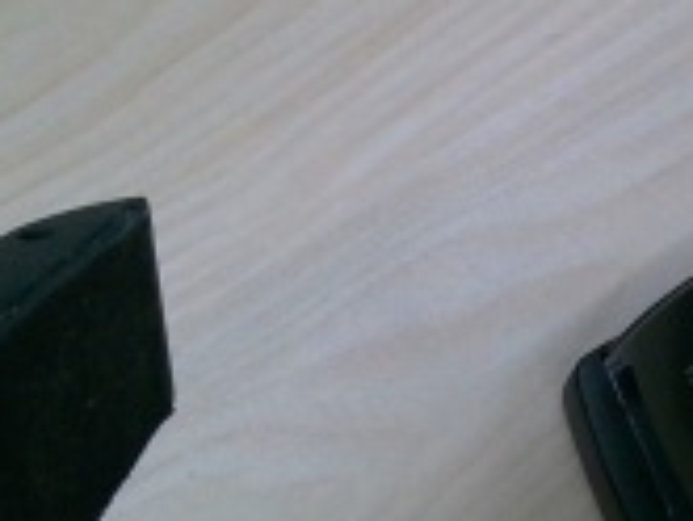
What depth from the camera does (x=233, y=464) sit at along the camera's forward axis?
19.1 centimetres

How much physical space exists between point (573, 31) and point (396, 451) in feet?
0.357

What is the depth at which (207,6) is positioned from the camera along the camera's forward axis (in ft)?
0.778

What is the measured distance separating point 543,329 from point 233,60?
10.1cm

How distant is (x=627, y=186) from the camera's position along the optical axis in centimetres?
19.8

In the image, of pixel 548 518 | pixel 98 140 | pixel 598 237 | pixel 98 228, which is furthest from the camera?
pixel 98 140

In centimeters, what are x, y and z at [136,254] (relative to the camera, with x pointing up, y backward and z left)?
(0.1, -9.5, 2.0)

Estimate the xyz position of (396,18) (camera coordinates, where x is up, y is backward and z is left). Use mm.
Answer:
(60, -226, -13)

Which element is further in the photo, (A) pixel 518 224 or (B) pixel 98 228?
(A) pixel 518 224

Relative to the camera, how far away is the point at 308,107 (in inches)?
8.69

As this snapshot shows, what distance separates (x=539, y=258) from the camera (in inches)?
7.69

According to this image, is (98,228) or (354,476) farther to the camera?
(354,476)

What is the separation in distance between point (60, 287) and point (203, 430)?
116 mm

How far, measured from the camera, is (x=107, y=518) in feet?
0.629

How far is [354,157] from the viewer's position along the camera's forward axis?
21.3 centimetres

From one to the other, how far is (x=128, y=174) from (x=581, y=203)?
0.103m

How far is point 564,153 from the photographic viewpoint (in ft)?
0.669

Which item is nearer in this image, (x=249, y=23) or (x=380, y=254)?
(x=380, y=254)

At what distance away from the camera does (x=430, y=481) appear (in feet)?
0.597

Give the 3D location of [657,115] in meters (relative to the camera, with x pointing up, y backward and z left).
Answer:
(0.034, -0.203, -0.072)

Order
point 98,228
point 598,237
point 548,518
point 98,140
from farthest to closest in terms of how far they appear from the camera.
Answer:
point 98,140 → point 598,237 → point 548,518 → point 98,228

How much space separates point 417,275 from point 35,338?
12.5 cm

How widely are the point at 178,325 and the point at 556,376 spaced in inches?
3.17
